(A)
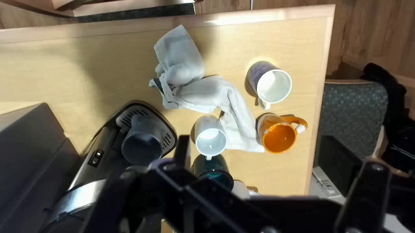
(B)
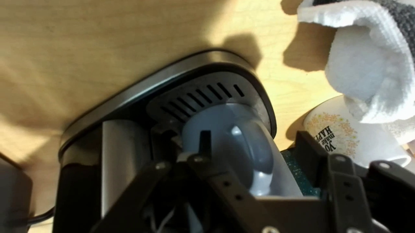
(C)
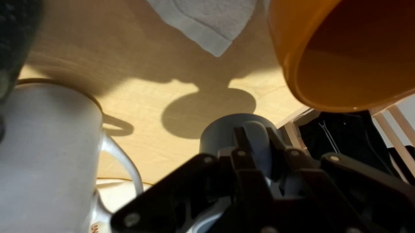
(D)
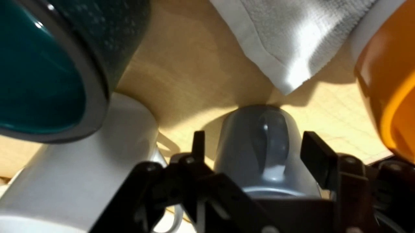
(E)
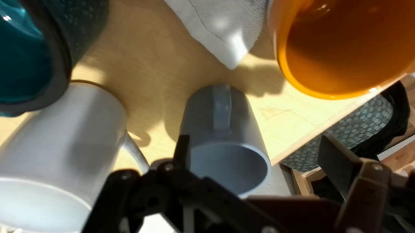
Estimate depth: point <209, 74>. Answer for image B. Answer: Estimated at 18.0 cm.
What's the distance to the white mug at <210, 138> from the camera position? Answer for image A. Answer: The camera is 59.8 cm from the white mug at <210, 138>.
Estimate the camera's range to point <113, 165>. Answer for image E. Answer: It's about 22.6 cm away.
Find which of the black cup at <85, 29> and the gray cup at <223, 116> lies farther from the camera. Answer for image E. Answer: The gray cup is deeper.
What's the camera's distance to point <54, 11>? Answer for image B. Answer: I'd estimate 13.7 cm.
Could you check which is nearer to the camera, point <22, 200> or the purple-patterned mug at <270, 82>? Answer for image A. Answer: Point <22, 200> sits closer.
